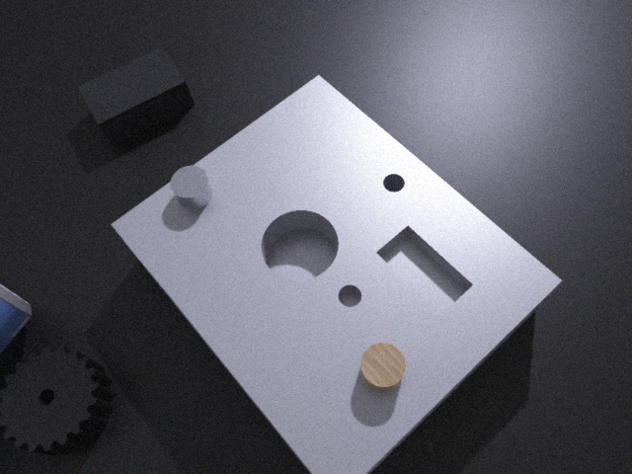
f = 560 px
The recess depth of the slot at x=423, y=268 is 0.4 inches.
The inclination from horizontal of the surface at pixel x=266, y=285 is 0 deg.
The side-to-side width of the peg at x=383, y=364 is 0.7 inches.
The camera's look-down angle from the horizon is 64 deg.
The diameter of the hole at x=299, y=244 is 1.5 inches.
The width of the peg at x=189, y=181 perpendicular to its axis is 0.7 inches.
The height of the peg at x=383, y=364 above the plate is 0.5 inches.
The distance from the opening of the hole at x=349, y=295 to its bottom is 0.4 inches.
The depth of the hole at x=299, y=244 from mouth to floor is 0.8 inches.
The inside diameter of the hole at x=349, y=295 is 0.4 inches.
